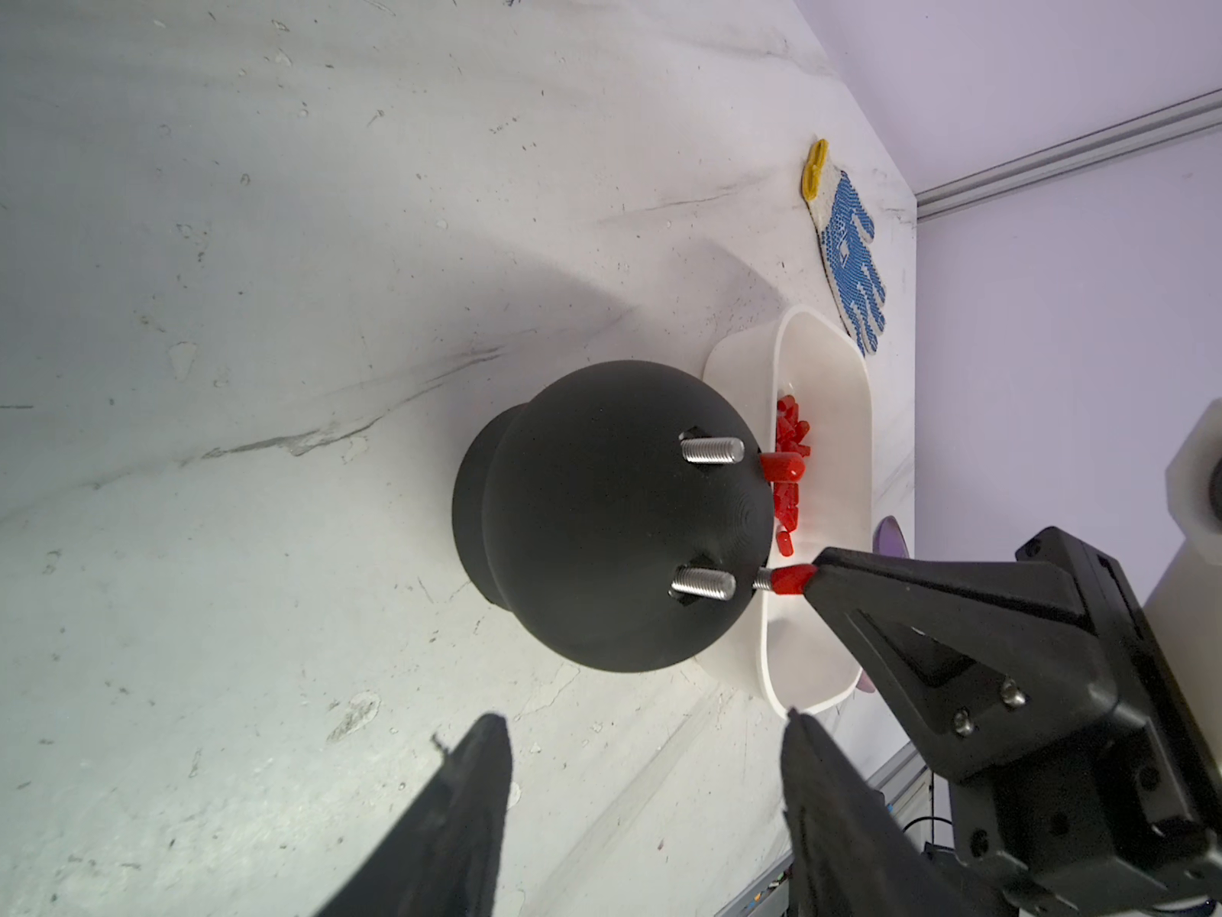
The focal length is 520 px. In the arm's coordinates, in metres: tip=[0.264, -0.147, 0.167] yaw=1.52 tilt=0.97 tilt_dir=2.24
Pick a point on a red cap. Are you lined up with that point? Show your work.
Red cap: pixel (793, 580)
Spot straight below the gripper: (360, 626)
Gap right in the picture ≈ 0.096 m
Gap up in the picture ≈ 0.018 m
Picture right, in the arm's axes = (cos(yaw), sin(yaw)) = (cos(1.52), sin(1.52)) = (0.051, 0.999)
Picture up, in the arm's axes = (-sin(yaw), cos(yaw)) = (-0.999, 0.051)
Move = gap right · picture right + gap up · picture up = 0.096 · (0.051, 0.999) + 0.018 · (-0.999, 0.051) = (-0.013, 0.097) m
New position = tip + move = (0.264, -0.147) + (-0.013, 0.097) = (0.251, -0.050) m
Length of the move = √((-0.013)² + 0.097²) = 0.098 m
Lined up (within 0.02 m)? 0.098 ≥ 0.02, so no
